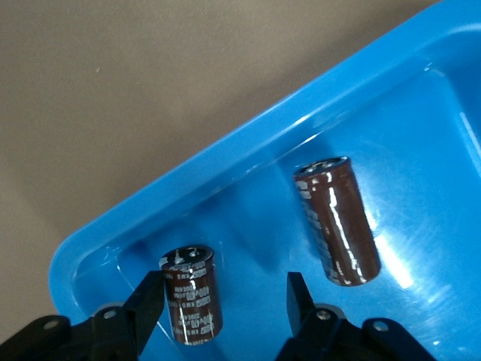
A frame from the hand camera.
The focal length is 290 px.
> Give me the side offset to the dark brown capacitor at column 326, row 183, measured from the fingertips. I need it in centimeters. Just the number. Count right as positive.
5.0
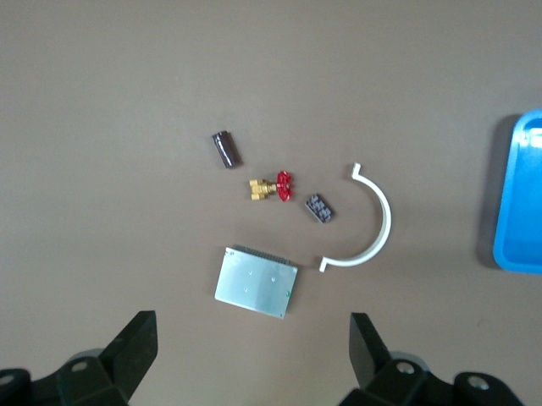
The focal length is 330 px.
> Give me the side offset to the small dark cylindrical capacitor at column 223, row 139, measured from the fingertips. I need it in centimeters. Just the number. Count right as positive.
-7.7
